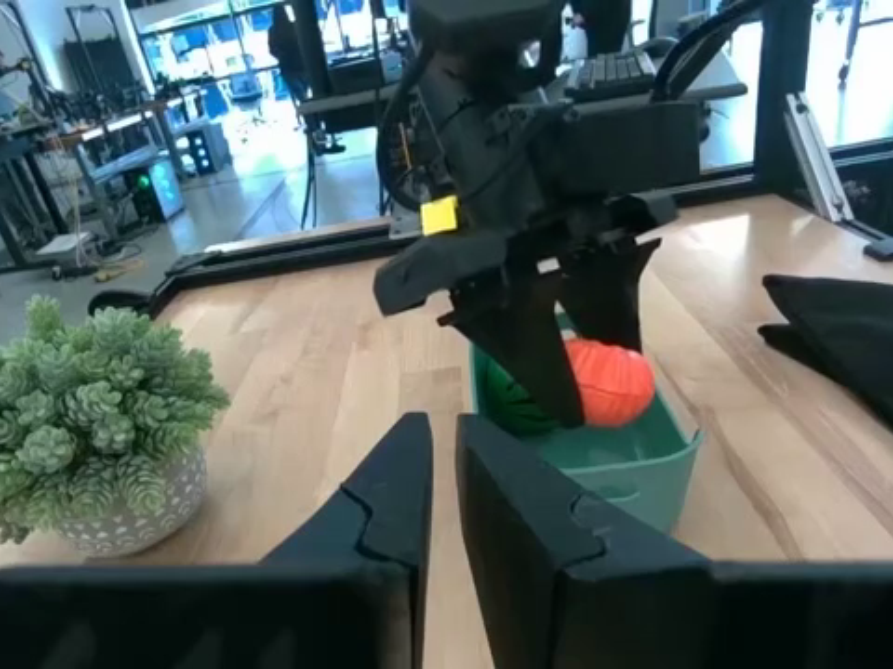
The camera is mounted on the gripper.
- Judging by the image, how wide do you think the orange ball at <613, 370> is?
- ~1.3 in
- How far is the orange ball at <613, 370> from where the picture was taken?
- ~10.2 in
